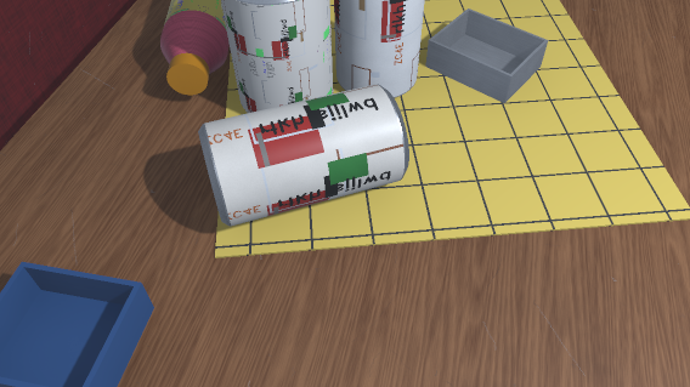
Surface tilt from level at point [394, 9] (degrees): 90
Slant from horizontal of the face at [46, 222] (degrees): 0
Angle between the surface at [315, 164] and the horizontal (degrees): 58
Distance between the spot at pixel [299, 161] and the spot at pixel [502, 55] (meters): 0.24
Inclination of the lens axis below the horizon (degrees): 50
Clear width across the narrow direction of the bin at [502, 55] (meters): 0.06
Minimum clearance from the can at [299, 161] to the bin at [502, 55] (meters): 0.09
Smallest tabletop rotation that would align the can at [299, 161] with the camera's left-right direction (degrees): 19
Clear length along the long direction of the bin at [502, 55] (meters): 0.07
